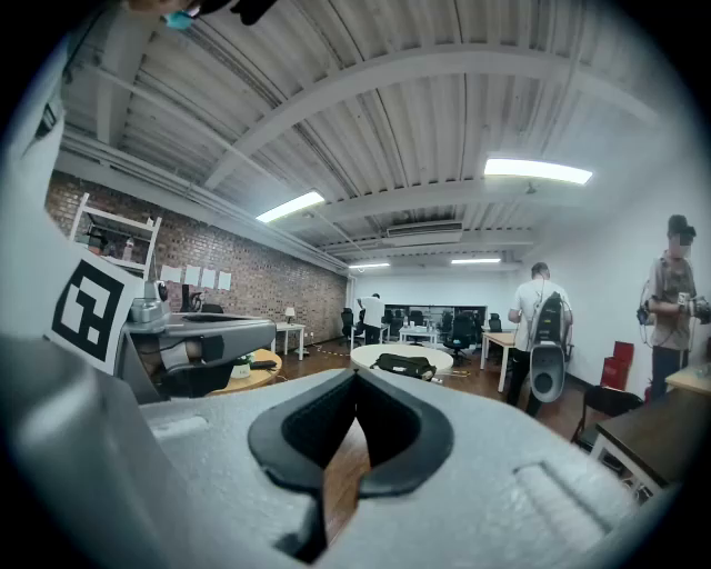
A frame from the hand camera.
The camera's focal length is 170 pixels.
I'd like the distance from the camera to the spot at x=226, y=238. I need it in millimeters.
2423
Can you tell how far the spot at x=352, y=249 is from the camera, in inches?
172.3
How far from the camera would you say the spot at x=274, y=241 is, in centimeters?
334.9
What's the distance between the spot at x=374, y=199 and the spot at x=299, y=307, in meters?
3.108
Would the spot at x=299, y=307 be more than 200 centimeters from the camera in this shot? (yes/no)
Yes
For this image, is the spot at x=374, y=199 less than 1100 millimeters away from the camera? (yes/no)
No
